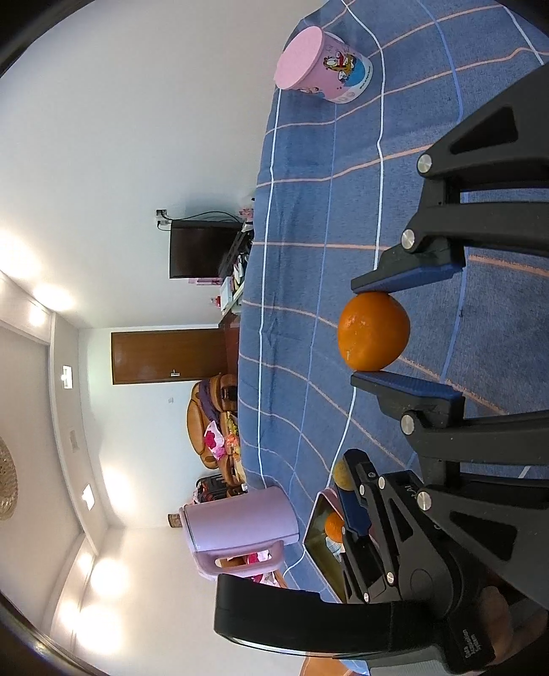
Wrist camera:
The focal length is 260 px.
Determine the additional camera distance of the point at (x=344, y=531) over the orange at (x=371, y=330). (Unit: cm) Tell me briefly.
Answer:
By about 4.1cm.
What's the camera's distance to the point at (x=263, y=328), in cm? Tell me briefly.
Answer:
It's roughly 37.2cm from the lens.
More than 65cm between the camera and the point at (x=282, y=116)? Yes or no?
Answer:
no
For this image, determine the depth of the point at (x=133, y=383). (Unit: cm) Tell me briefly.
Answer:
The camera is 362.3cm from the point at (x=133, y=383).
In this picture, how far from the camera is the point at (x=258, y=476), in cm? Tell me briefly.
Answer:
48.9cm or so.
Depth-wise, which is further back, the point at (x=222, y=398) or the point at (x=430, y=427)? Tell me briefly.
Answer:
It would be the point at (x=222, y=398).
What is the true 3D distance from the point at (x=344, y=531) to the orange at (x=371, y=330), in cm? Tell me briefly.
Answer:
That's roughly 14.8cm.
